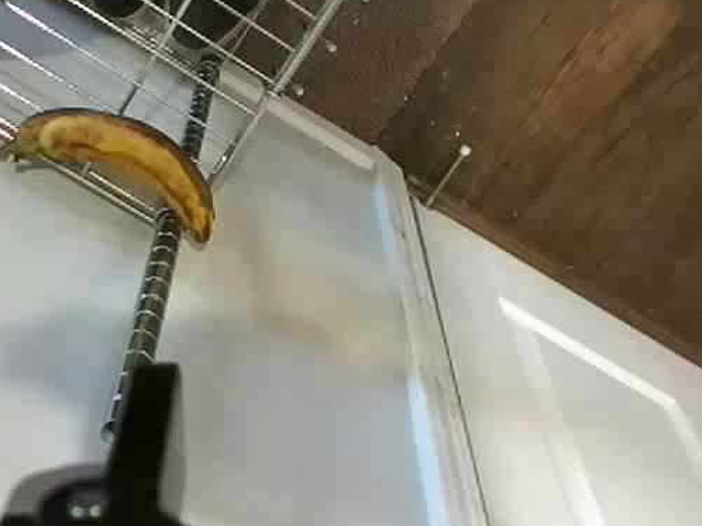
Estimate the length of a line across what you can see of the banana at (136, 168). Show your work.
True size ≈ 15.7 cm
Edges: (21, 124), (211, 198)
Apparent size = √((211 - 21)² + (198 - 124)²) = 204 px
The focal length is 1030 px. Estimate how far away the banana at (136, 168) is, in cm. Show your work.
Depth = focal length · true size / apparent size = 1030 · 15.7 / 204 = 79.3 cm
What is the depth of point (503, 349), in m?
1.216
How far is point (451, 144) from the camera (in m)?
1.509
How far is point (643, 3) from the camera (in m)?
1.402
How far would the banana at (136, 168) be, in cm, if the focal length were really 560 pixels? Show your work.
Depth = focal length · true size / apparent size = 560 · 15.7 / 204 = 43.1 cm
